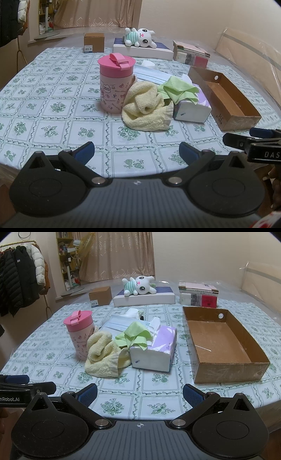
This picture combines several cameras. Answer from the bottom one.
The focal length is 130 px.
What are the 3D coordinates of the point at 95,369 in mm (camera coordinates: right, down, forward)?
(-113, 40, 321)

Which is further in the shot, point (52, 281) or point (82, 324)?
point (52, 281)

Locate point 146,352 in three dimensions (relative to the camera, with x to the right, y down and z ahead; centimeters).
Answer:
(1.3, -0.3, 29.8)

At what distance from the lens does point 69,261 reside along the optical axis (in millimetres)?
1340

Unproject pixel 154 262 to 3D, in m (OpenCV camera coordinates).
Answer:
(0.162, -1.058, 1.253)

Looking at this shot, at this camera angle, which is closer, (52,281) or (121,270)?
(52,281)

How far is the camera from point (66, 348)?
1.484ft

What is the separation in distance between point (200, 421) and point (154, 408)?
208 mm

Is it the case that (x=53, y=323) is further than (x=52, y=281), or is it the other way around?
(x=52, y=281)

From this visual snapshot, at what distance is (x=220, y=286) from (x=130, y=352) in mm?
1407

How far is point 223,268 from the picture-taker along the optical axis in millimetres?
1141

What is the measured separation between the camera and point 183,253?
1.135 m

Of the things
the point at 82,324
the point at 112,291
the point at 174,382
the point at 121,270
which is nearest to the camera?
the point at 174,382

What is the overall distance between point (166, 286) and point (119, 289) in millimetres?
457

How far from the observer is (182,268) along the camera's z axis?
4.107 ft

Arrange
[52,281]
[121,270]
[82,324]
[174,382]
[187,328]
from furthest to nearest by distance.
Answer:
[121,270], [52,281], [187,328], [82,324], [174,382]

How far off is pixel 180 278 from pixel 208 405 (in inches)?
64.13

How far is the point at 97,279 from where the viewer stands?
81.45 inches

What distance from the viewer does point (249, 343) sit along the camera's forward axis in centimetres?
31.2

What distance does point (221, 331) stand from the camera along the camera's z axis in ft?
1.439

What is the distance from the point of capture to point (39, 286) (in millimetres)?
882

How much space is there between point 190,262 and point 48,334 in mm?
1568

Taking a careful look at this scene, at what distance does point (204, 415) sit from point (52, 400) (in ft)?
0.310
